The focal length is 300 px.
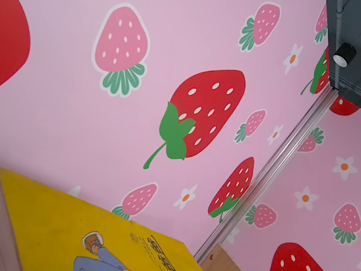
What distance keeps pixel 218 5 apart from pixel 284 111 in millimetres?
406

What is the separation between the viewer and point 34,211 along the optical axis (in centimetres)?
15.8

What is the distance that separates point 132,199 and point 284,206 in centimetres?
48.6

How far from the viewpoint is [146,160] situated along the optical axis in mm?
472

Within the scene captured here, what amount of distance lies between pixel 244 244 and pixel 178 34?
0.639 m

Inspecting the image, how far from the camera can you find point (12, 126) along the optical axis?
31.3 centimetres

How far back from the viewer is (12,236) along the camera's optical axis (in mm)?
134

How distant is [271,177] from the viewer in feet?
2.739

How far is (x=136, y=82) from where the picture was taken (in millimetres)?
378

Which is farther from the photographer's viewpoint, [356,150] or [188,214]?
[356,150]

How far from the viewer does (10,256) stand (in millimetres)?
129

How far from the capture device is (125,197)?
1.615ft

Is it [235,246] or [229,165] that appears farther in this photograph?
[235,246]

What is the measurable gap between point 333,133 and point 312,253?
31.4 cm

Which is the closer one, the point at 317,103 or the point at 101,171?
the point at 101,171

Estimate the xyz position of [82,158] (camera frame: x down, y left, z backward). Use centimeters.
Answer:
(2.8, 11.9, -39.0)

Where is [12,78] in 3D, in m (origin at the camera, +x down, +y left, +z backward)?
(-0.047, 0.146, -0.287)
